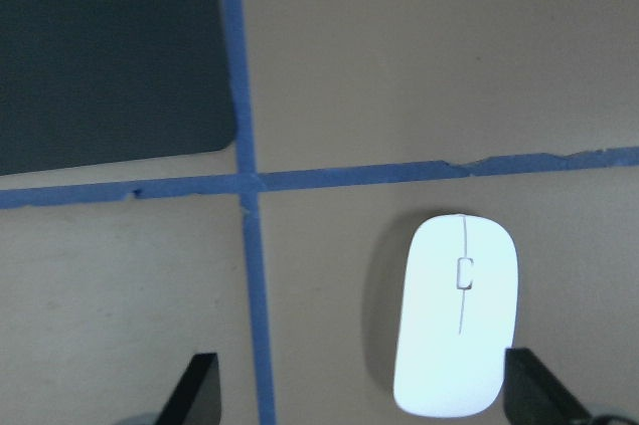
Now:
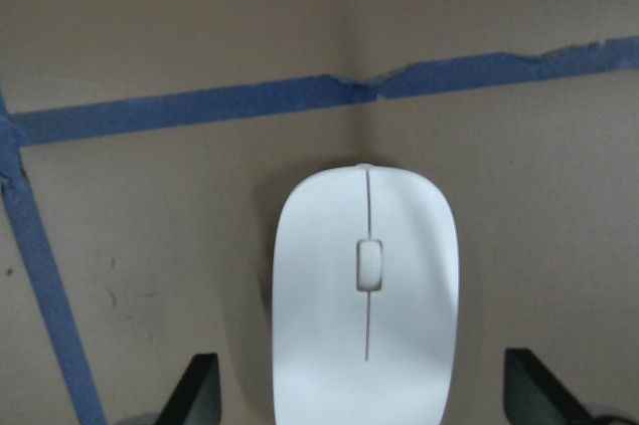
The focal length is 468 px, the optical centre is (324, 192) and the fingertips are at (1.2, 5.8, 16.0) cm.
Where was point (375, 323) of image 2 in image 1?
[467, 310]
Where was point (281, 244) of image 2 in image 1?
[411, 258]
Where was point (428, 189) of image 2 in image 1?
[500, 230]
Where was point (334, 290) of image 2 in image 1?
[442, 288]
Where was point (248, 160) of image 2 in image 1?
[390, 208]
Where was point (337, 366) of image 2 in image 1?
[440, 339]
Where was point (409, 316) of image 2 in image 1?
[487, 308]
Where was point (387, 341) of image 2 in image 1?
[473, 323]
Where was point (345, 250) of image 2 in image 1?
[450, 263]
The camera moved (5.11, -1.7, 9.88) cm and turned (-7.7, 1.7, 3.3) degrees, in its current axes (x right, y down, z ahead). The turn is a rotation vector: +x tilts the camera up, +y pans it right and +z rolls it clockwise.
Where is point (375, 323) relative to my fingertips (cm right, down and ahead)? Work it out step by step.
Match in image 1: (467, 310)
Lens distortion: small
Corrected for the turn = (467, 310) rotated by (7.7, -1.7, -3.3) degrees = (453, 237)
Parallax in y = 237 - 323 = -86 px
Pixels from centre = 237 - 192 = 45 px
Depth = (focal length * move down - pixels from centre * move ahead) / parallax = (468 * (-1.7) - 45 * 9.88) / (-86) = (-795.6 - 444.6) / (-86) = -1240.2 / (-86) = 14.4 cm
Right of the camera = (x - centre x) * depth / focal length = (375 - 324) * 14.4 / 468 = 1.6 cm
Down from the camera = (y - centre y) * depth / focal length = (323 - 192) * 14.4 / 468 = 4.0 cm
From the fingertips = (right, down, depth) - fingertips = (1.6, 4.0, 14.4) - (1.2, 5.8, 16.0) = (0.4, -1.8, -1.6) cm
Between the fingers? no
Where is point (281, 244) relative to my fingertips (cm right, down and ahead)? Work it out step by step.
Match in image 1: (411, 258)
Lens distortion: small
Corrected for the turn = (411, 258) rotated by (7.7, -1.7, -3.3) degrees = (398, 190)
Parallax in x = 398 - 281 = 117 px
Pixels from centre = 398 - 324 = 74 px
Depth = (focal length * move right - pixels from centre * move ahead) / parallax = (468 * 5.11 - 74 * 9.88) / 117 = (2391.48 - 731.12) / 117 = 1660.36 / 117 = 14.2 cm
Right of the camera = (x - centre x) * depth / focal length = (281 - 324) * 14.2 / 468 = -1.3 cm
Down from the camera = (y - centre y) * depth / focal length = (244 - 192) * 14.2 / 468 = 1.6 cm
From the fingertips = (right, down, depth) - fingertips = (-1.3, 1.6, 14.2) - (1.2, 5.8, 16.0) = (-2.5, -4.2, -1.8) cm
Between the fingers? no
